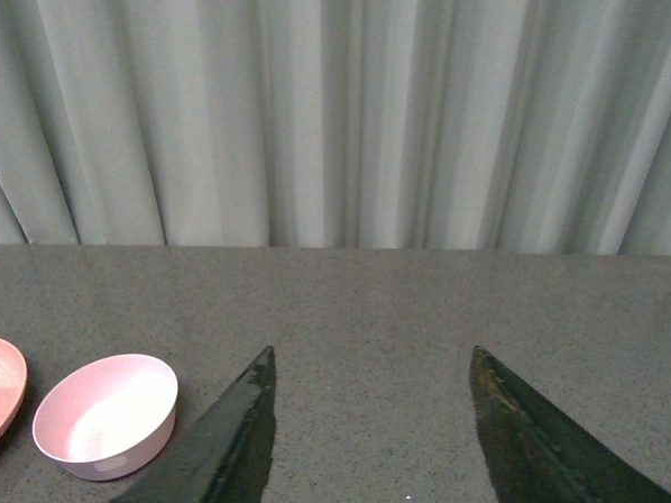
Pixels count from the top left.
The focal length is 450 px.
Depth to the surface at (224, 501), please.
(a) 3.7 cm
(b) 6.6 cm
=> (b) 6.6 cm
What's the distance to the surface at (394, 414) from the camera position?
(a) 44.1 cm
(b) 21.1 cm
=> (a) 44.1 cm
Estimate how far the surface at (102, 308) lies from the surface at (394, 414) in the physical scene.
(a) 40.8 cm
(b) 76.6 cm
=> (a) 40.8 cm
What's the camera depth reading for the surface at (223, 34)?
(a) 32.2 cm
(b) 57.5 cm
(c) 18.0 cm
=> (b) 57.5 cm
